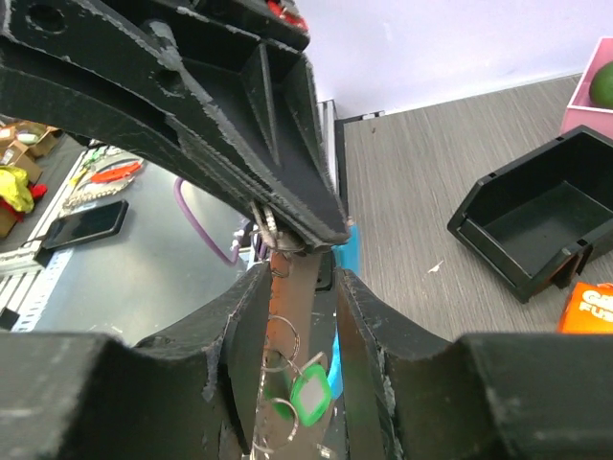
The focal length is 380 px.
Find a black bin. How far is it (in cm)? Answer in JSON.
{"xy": [537, 218], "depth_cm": 44.0}
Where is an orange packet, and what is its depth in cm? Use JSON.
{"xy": [588, 313], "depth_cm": 34.1}
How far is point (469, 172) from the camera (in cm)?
51.5
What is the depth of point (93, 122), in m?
0.12
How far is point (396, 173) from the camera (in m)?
0.55
